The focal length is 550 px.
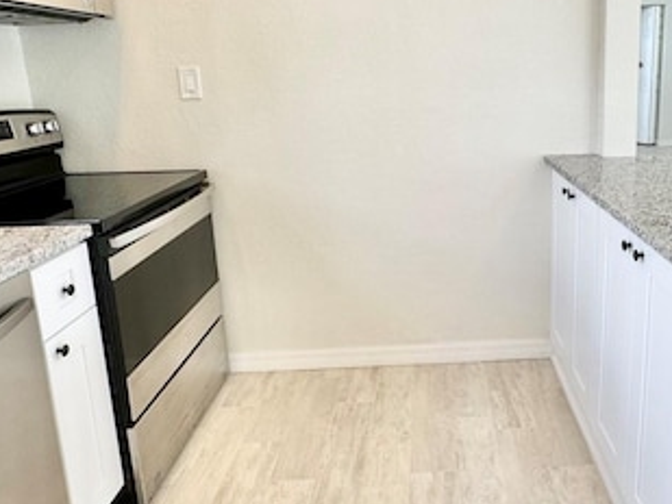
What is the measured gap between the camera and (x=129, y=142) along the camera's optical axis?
2.32 m

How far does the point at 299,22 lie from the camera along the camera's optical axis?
81.8 inches

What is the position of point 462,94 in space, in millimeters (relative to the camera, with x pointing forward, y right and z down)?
(2083, 511, -633)

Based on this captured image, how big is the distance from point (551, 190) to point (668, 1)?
7.00 m

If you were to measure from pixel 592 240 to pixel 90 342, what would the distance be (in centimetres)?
144

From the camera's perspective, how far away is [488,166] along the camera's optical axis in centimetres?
216

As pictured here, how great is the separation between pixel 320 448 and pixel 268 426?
249 mm

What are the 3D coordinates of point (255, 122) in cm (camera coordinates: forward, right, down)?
(223, -29, -53)

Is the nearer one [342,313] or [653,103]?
[342,313]

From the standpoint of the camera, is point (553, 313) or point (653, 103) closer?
point (553, 313)

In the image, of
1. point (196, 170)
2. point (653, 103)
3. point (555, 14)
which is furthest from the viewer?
point (653, 103)

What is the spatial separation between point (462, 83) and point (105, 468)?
1.68 m

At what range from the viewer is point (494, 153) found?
2.14 m

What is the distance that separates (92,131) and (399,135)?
118 centimetres

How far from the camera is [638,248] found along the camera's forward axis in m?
1.22

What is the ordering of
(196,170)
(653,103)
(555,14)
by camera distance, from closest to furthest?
1. (555,14)
2. (196,170)
3. (653,103)

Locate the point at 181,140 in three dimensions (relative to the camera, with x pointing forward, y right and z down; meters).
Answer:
(2.30, -0.57, -0.46)

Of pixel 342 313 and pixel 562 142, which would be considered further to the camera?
pixel 342 313

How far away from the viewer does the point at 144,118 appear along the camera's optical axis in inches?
89.9

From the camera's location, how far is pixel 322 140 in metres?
2.22

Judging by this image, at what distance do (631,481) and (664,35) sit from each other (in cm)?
783

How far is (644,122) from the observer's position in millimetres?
7554

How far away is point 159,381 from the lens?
6.41 ft
